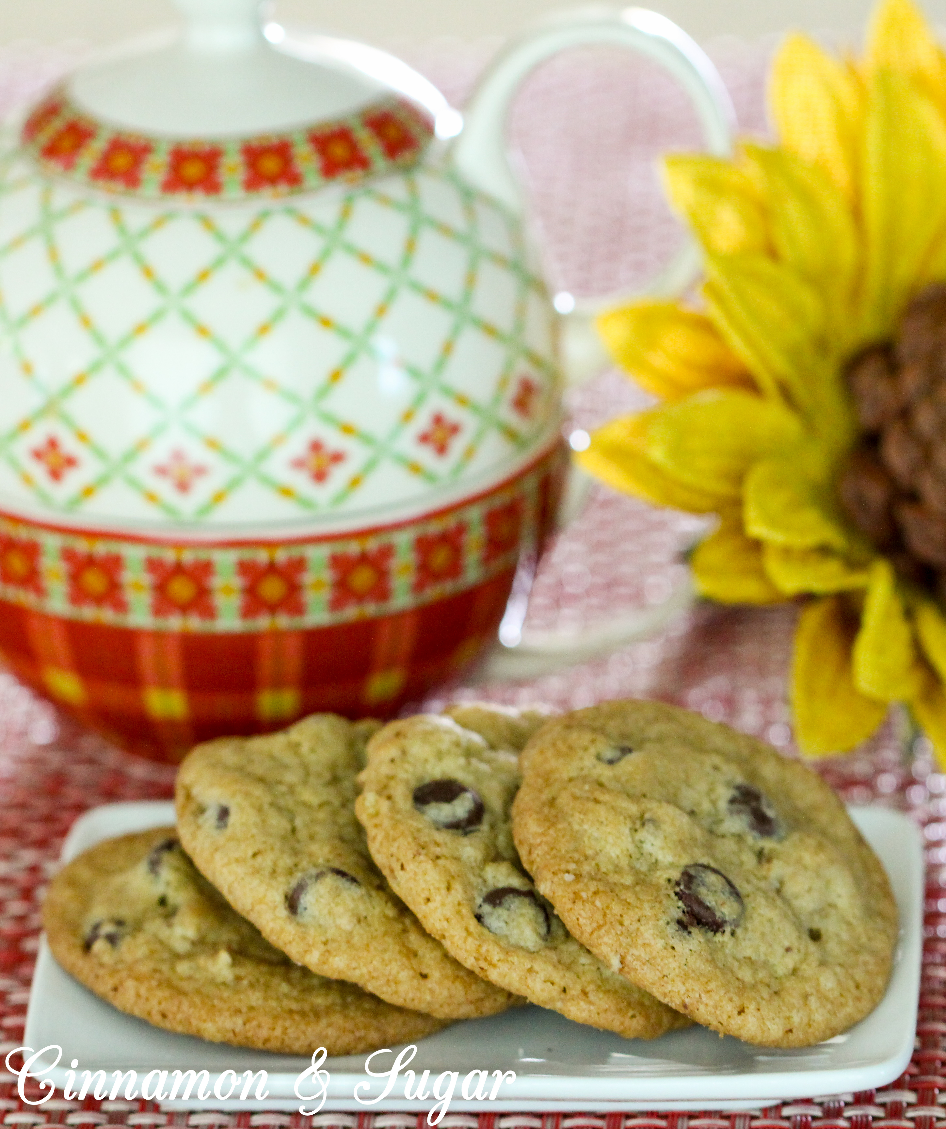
Whats the length of the chocolate chip at (311, 882)
Report lengths in centimetres. 1.1
Can you estimate how far the chocolate chip cookie at (199, 956) is from the stack of cookies at (486, 885)? Report lengths in centimetres. 5.2
Please, the length of the stack of cookies at (486, 885)? Report lengths in centimetres. 14.1
